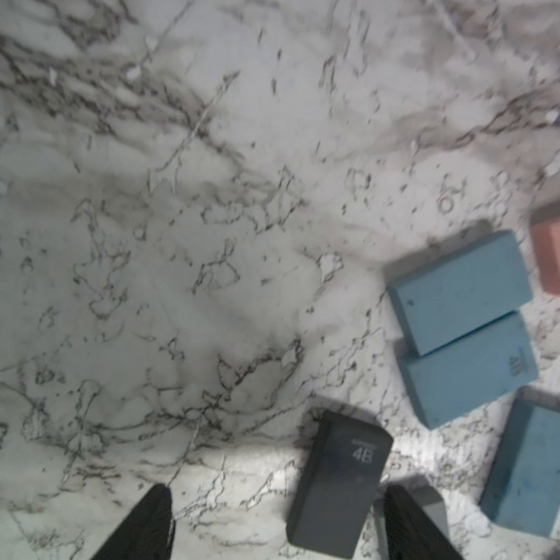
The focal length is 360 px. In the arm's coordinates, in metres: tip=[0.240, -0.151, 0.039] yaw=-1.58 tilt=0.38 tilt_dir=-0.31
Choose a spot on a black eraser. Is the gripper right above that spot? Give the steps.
Black eraser: pixel (339, 481)
Spot straight below the gripper: (260, 439)
Gap right in the picture ≈ 0.026 m
Gap up in the picture ≈ -0.011 m
Picture right, in the arm's axes = (cos(yaw), sin(yaw)) = (cos(-1.58), sin(-1.58)) = (-0.009, -1.000)
Picture up, in the arm's axes = (-sin(yaw), cos(yaw)) = (1.000, -0.009)
Move = gap right · picture right + gap up · picture up = 0.026 · (-0.009, -1.000) + (-0.011) · (1.000, -0.009) = (-0.011, -0.026) m
Target = tip + move = (0.240, -0.151) + (-0.011, -0.026) = (0.229, -0.177) m
Distance to move = √((-0.011)² + (-0.026)²) = 0.028 m
Lined up (within 0.02 m)? 0.028 ≥ 0.02, so no
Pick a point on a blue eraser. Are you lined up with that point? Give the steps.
Blue eraser: pixel (446, 300)
Spot straight below the gripper: (260, 439)
Gap right in the picture ≈ 0.061 m
Gap up in the picture ≈ 0.048 m
Picture right, in the arm's axes = (cos(yaw), sin(yaw)) = (cos(-1.58), sin(-1.58)) = (-0.009, -1.000)
Picture up, in the arm's axes = (-sin(yaw), cos(yaw)) = (1.000, -0.009)
Move = gap right · picture right + gap up · picture up = 0.061 · (-0.009, -1.000) + 0.048 · (1.000, -0.009) = (0.047, -0.061) m
Target = tip + move = (0.240, -0.151) + (0.047, -0.061) = (0.287, -0.212) m
Distance to move = √(0.047² + (-0.061)²) = 0.077 m
Lined up (within 0.02 m)? 0.077 ≥ 0.02, so no
